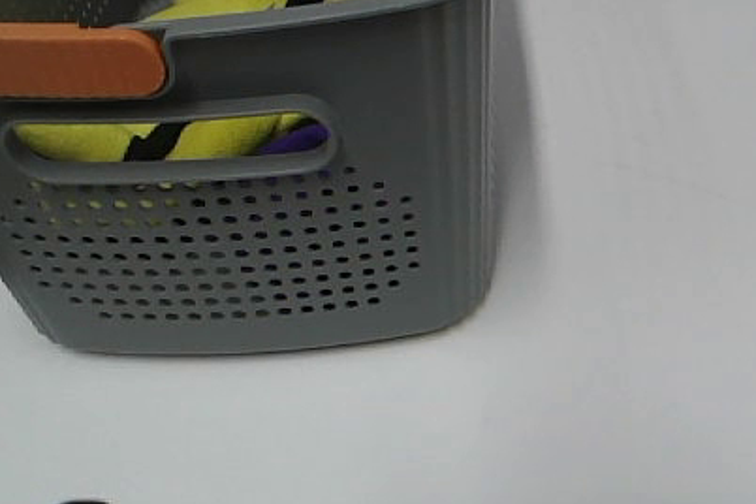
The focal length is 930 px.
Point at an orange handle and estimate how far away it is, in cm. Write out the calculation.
Pixel: (21, 59)
Opposite edges: (22, 98), (24, 23)
Apparent size = √((24 − 22)² + (98 − 23)²) = 75 px
Real size ≈ 2.4 cm
Depth = focal length × real size / apparent size = 930 × 2.4 / 75 = 29.8 cm
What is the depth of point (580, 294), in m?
0.456
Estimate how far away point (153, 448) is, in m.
0.410
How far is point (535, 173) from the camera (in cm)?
51.2
